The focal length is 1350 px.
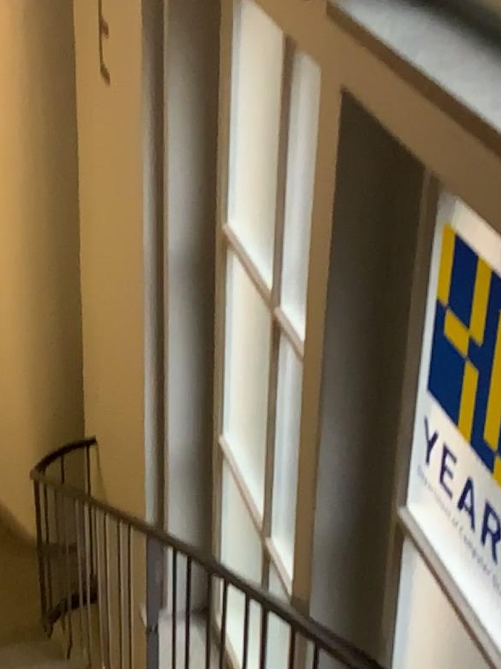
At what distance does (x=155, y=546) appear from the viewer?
4.44 m

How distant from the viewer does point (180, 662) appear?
13.5ft

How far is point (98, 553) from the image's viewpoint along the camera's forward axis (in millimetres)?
4897

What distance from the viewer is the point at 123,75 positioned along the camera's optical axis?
4.60m

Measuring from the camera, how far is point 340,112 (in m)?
2.85

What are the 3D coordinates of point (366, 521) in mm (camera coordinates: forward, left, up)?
(3225, -271, -443)

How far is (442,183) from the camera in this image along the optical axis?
7.76 feet

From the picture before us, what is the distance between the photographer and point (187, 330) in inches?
191

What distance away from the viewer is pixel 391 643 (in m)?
3.40

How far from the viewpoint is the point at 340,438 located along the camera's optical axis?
3121 mm

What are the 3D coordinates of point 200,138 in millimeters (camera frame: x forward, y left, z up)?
(4531, 169, 654)
